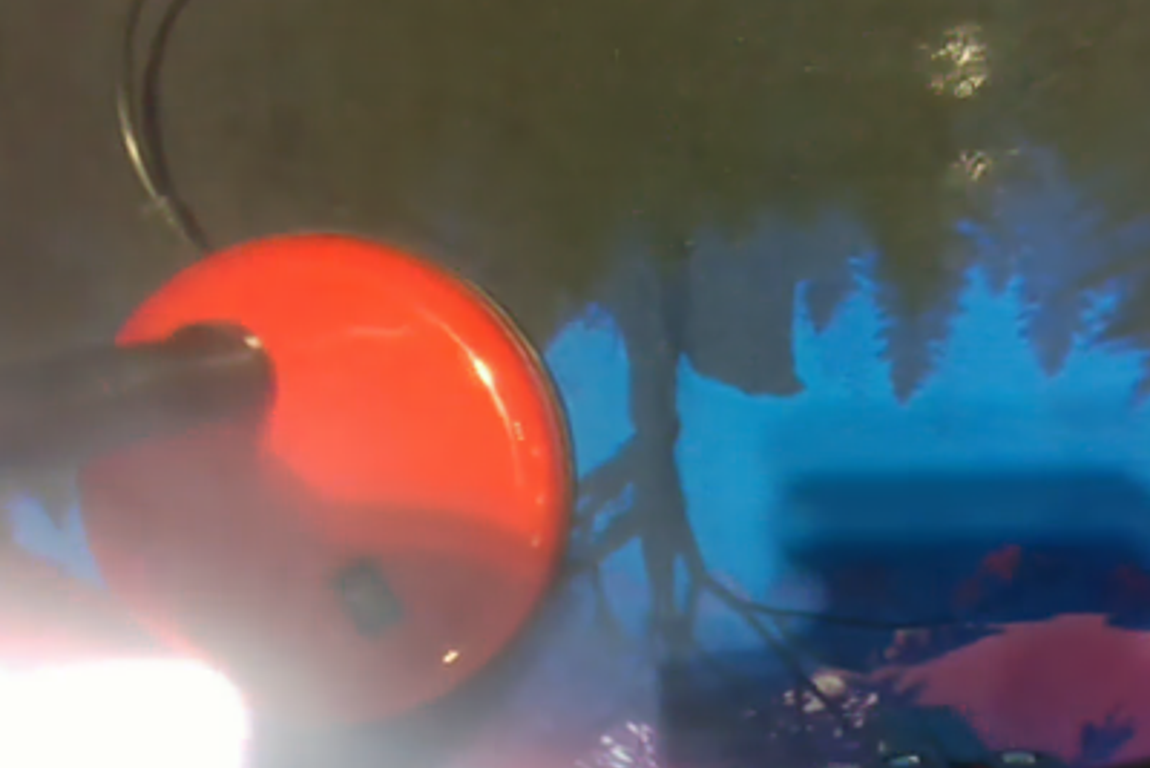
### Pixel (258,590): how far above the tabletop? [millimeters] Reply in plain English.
It's 24 millimetres up.

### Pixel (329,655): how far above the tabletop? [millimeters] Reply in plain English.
It's 23 millimetres up.

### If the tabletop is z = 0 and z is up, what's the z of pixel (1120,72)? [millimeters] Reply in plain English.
It's 0 millimetres up.

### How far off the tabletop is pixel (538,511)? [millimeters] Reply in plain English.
It's 16 millimetres up.

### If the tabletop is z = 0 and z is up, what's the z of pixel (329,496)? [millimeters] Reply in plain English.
Its height is 24 millimetres.

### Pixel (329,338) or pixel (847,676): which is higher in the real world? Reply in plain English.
Pixel (329,338) is higher.

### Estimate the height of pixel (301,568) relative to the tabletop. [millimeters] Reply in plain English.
It's 24 millimetres up.

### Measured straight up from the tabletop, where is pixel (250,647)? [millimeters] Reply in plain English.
Its height is 24 millimetres.

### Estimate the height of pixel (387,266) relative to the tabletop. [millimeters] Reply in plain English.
It's 18 millimetres up.

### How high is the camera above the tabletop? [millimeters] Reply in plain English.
It's 362 millimetres up.

